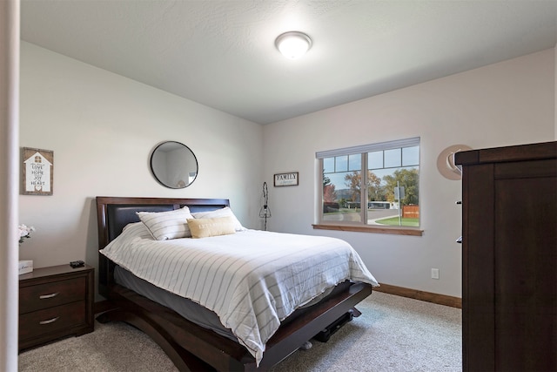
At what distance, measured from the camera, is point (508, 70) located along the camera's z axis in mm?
2664

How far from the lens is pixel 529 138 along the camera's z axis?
256cm

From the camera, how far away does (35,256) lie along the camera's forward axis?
241cm

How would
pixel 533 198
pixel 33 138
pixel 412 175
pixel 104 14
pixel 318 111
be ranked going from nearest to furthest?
pixel 533 198
pixel 104 14
pixel 33 138
pixel 412 175
pixel 318 111

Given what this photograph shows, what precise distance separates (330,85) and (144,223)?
257 centimetres

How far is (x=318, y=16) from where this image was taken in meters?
2.03

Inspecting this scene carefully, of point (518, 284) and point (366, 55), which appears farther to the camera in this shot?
point (366, 55)

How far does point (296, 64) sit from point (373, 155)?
1653 mm

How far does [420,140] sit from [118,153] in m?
3.49

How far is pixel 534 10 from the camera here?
196 centimetres

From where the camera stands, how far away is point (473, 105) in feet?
9.37

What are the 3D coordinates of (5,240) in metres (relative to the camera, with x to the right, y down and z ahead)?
(-0.74, 0.15, 0.72)

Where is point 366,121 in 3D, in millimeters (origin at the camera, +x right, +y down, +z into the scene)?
(1190, -868, 3602)

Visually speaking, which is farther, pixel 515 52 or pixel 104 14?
pixel 515 52

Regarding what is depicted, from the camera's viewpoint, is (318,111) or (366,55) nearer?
(366,55)

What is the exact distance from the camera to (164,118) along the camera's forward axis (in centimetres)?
344

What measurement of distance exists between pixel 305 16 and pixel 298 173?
2529 millimetres

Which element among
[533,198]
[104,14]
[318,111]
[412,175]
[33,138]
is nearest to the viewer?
[533,198]

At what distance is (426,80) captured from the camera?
3.10 metres

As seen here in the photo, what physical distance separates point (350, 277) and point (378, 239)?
1220 millimetres

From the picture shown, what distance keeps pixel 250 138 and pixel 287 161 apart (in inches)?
31.1

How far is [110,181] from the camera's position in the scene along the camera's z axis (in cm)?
293

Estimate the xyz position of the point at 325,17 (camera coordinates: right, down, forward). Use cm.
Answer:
(36, -128, 204)
